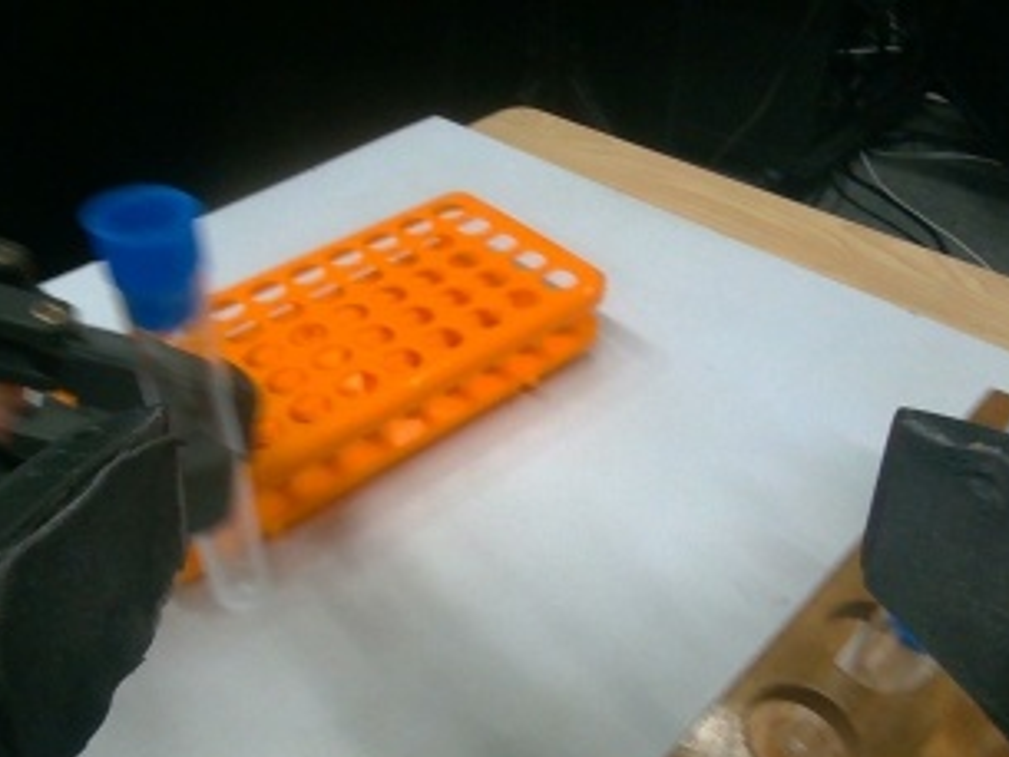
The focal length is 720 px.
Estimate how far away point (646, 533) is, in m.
0.294
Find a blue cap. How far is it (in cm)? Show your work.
Position in the image: (140, 216)
Opposite edges: (140, 186), (140, 325)
Apparent size = 325 − 186 = 139 px
True size ≈ 2.2 cm
Depth = focal length × true size / apparent size = 720 × 2.2 / 139 = 11.4 cm
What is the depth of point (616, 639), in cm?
26.2
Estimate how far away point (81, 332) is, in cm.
15.0
